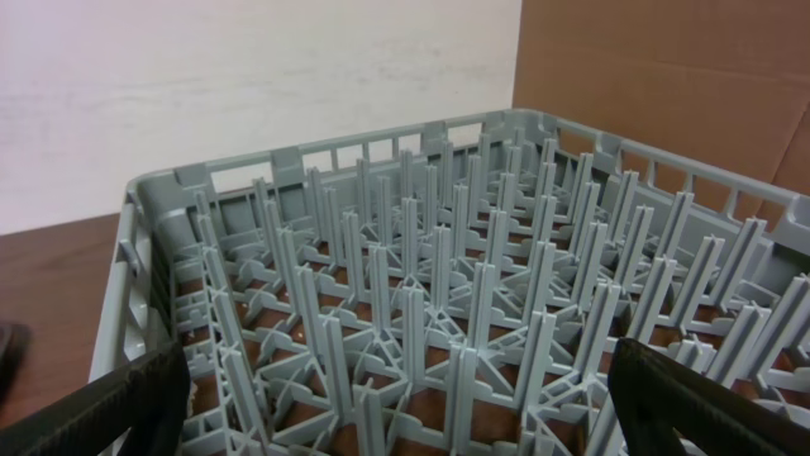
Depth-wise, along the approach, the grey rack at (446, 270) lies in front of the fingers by 0.214 m.
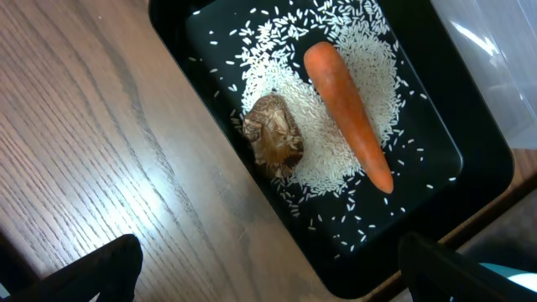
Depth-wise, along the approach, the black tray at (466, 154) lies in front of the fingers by 0.155 m.
